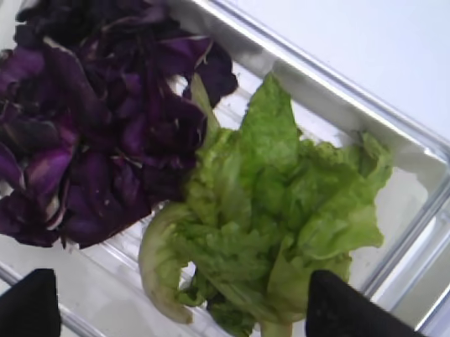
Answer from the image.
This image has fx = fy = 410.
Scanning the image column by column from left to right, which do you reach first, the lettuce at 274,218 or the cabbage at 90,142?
the cabbage

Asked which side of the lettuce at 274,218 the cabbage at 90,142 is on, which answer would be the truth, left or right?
left

